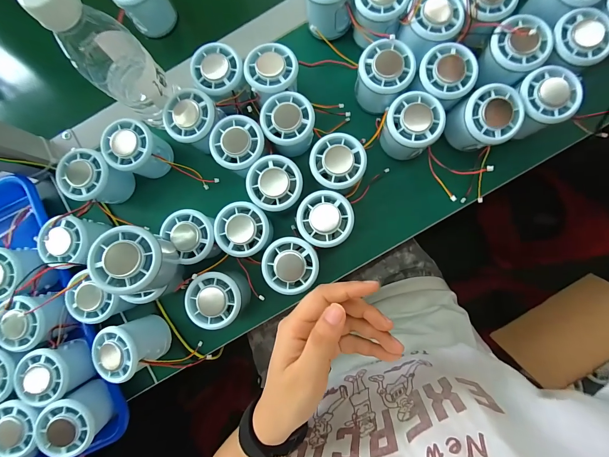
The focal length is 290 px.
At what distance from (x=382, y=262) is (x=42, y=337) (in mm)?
458

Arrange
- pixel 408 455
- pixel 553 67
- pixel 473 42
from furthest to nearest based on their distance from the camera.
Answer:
pixel 473 42 → pixel 553 67 → pixel 408 455

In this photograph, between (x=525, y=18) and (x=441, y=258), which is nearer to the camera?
(x=525, y=18)

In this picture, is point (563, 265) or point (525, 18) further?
point (563, 265)

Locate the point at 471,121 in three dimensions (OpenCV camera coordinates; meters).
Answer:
(0.168, -0.107, 0.292)

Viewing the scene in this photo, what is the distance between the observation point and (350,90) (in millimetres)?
358

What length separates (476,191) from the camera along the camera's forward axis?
1.106 ft

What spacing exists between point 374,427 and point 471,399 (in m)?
0.095

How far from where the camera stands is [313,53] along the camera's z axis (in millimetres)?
368

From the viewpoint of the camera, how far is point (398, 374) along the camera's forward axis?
1.077 ft

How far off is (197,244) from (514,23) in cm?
39.9

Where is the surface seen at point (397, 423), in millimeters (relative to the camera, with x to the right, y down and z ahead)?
(86, 179, 267)

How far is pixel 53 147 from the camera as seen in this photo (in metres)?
0.379

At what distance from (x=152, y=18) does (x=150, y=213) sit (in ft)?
0.783

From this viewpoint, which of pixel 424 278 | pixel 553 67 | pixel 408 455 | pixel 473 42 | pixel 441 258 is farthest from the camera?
pixel 441 258

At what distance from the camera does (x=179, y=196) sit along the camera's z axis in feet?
1.215

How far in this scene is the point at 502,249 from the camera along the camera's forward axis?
0.864 m

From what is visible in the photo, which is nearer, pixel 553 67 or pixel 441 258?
pixel 553 67

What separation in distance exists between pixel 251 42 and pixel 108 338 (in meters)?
0.379

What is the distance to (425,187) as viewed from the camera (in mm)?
343

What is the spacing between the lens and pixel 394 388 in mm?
310

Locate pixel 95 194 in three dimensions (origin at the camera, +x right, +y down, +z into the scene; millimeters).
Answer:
(-230, -37, 319)

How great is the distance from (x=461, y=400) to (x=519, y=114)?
275 millimetres
